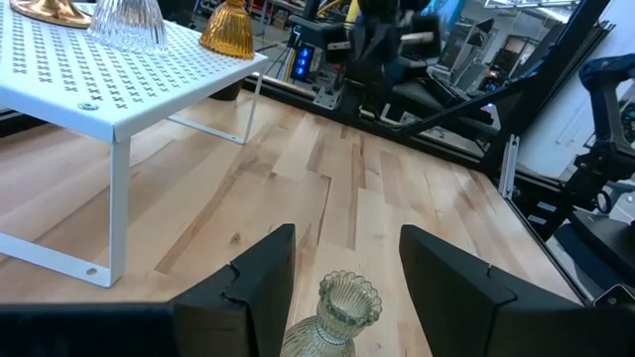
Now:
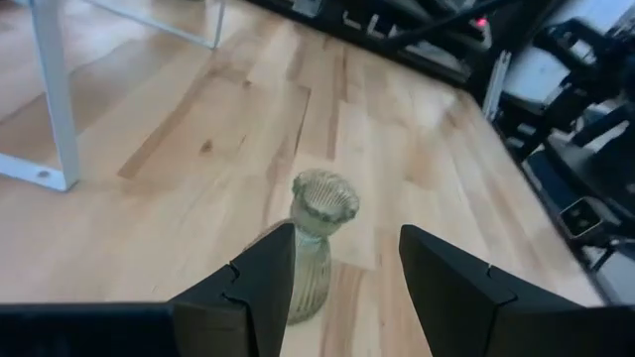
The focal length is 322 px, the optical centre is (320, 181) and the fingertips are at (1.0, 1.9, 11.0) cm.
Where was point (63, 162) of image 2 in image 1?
[112, 259]
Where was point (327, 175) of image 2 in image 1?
[350, 276]
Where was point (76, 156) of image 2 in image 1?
[122, 253]
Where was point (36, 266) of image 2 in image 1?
out of view
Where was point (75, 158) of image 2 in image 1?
[123, 254]
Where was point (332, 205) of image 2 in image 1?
[356, 307]
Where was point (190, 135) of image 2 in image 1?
[220, 228]
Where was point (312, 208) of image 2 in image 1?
[337, 311]
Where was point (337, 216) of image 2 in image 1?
[362, 320]
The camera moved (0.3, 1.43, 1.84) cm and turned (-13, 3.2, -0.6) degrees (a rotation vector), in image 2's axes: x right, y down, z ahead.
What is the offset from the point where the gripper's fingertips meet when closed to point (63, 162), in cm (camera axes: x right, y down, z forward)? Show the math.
In image 1: (112, 259)
Lens distortion: small
With the camera's turn undone = (112, 259) rotated by (13, -3.2, 0.6) degrees = (91, 184)
Parallax in x = 91 − 63 = 28 px
Pixels from centre = 91 − 320 = -229 px
Depth = (focal length × move right − pixels from centre × move ahead) / parallax = (322 × 0.3 − (-229) × 1.84) / 28 = (96.6 − (-421.36)) / 28 = 517.96 / 28 = 18.5 cm
Right of the camera = (x − centre x) × depth / focal length = (63 − 320) × 18.5 / 322 = -14.8 cm
Down from the camera = (y − centre y) × depth / focal length = (162 − 181) × 18.5 / 322 = -1.1 cm
From the fingertips = (right, down, depth) − fingertips = (-14.8, -1.1, 18.5) − (1.0, 1.9, 11.0) = (-15.8, -3.0, 7.5) cm
Would closing now pinch that exact spot? no
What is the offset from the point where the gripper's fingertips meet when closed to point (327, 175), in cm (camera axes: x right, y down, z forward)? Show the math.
In image 1: (350, 276)
Lens distortion: small
With the camera's turn undone = (350, 276) rotated by (13, -3.2, 0.6) degrees = (330, 200)
Parallax in y = 200 − 175 = 25 px
Pixels from centre = 200 − 181 = 19 px
Depth = (focal length × move down − pixels from centre × move ahead) / parallax = (322 × 1.43 − 19 × 1.84) / 25 = (460.46 − 34.96) / 25 = 425.5 / 25 = 17.0 cm
Right of the camera = (x − centre x) × depth / focal length = (327 − 320) × 17.0 / 322 = 0.4 cm
Down from the camera = (y − centre y) × depth / focal length = (175 − 181) × 17.0 / 322 = -0.3 cm
From the fingertips = (right, down, depth) − fingertips = (0.4, -0.3, 17.0) − (1.0, 1.9, 11.0) = (-0.6, -2.2, 6.0) cm
Would closing now pinch that exact spot? no
